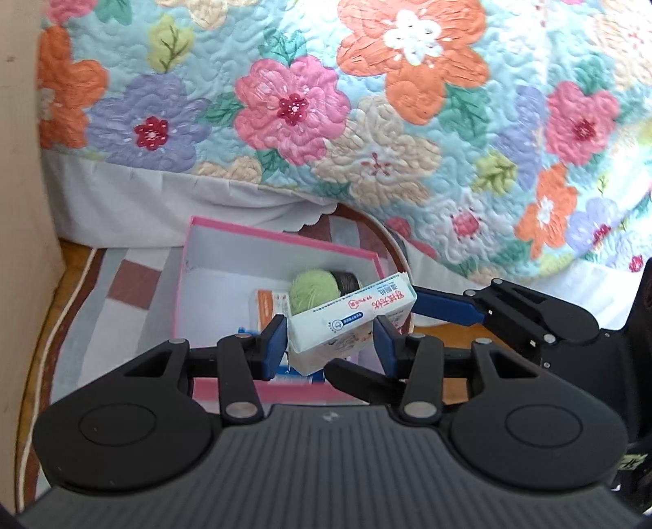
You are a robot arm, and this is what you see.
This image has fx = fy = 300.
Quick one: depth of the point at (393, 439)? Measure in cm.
about 5.1 cm
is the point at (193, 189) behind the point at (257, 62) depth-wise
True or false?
true
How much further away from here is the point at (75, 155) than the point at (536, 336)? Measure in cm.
about 13.4 cm
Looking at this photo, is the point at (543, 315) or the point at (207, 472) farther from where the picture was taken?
the point at (543, 315)
